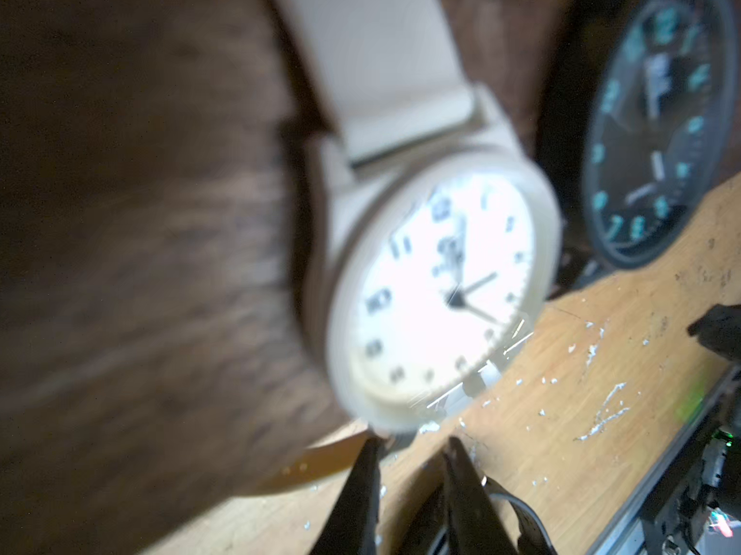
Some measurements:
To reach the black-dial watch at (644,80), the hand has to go right.
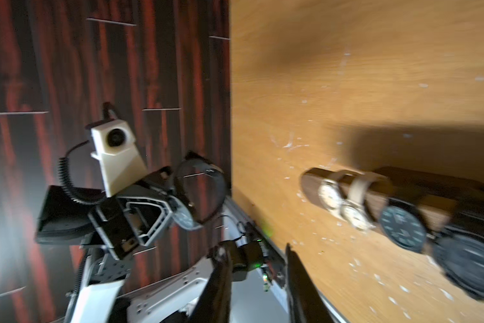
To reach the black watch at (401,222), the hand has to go right.
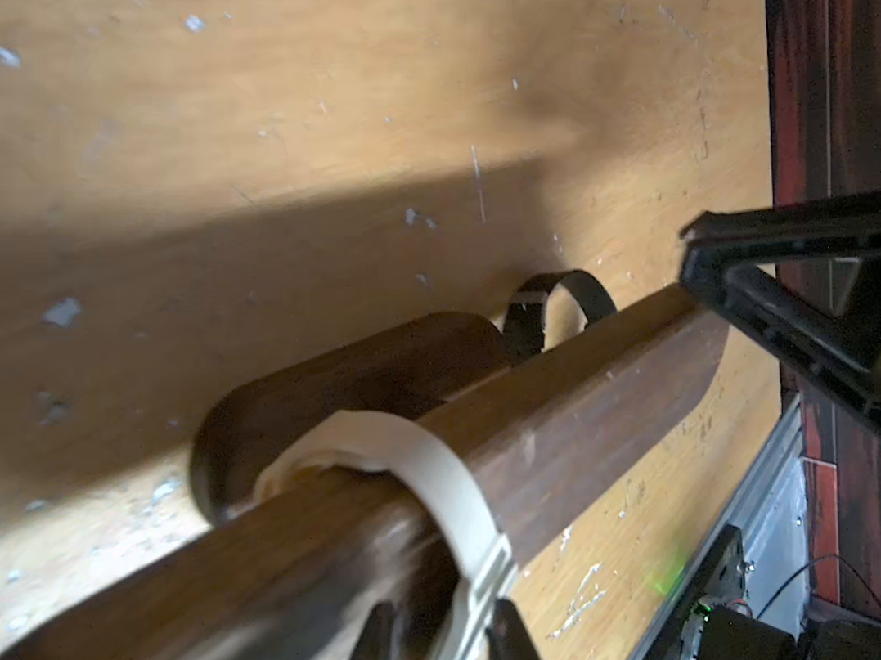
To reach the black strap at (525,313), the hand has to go right.
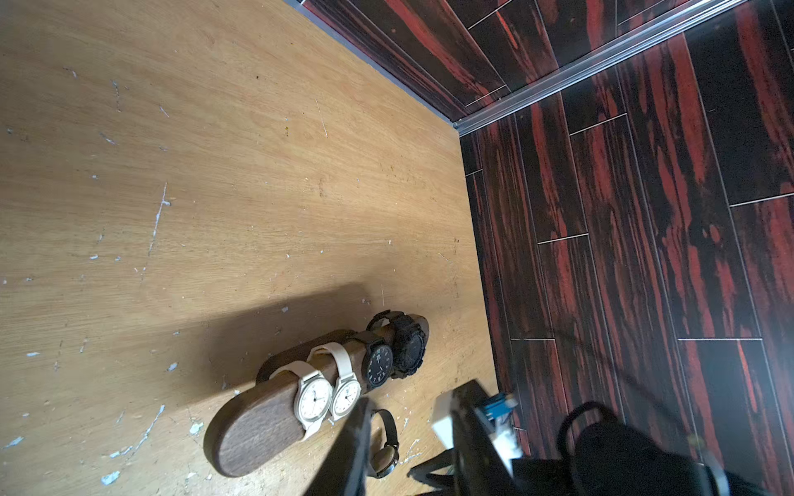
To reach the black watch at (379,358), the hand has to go left.
